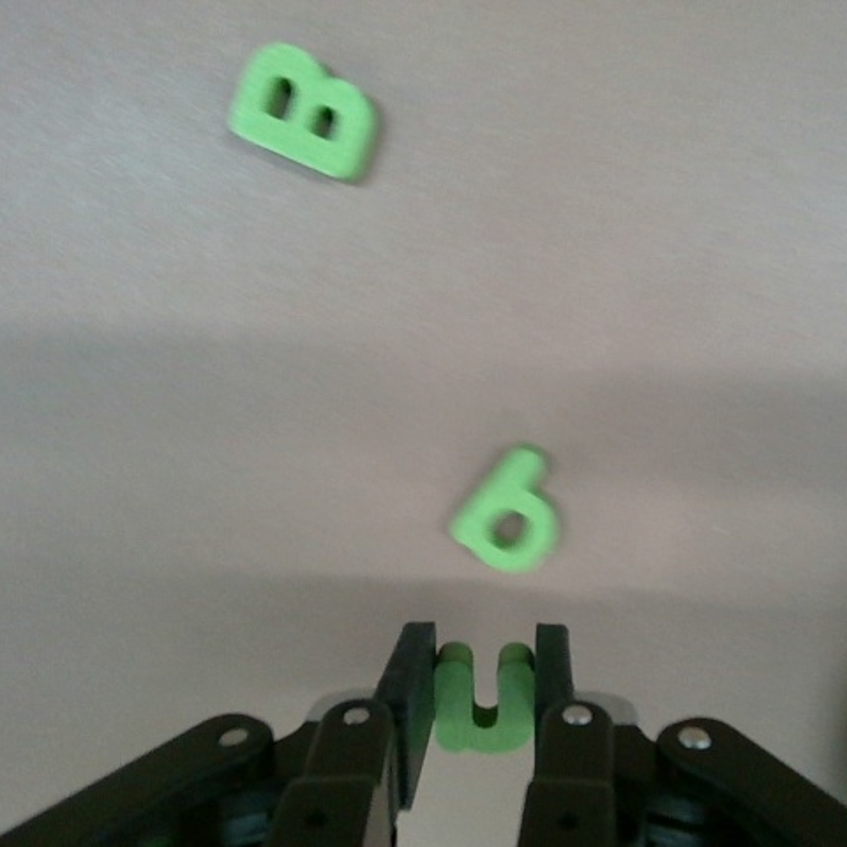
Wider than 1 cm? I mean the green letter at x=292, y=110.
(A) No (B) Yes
(B) Yes
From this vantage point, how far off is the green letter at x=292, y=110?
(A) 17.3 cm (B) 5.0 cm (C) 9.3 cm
(A) 17.3 cm
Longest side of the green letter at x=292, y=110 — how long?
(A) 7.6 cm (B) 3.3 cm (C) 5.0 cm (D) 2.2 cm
(B) 3.3 cm
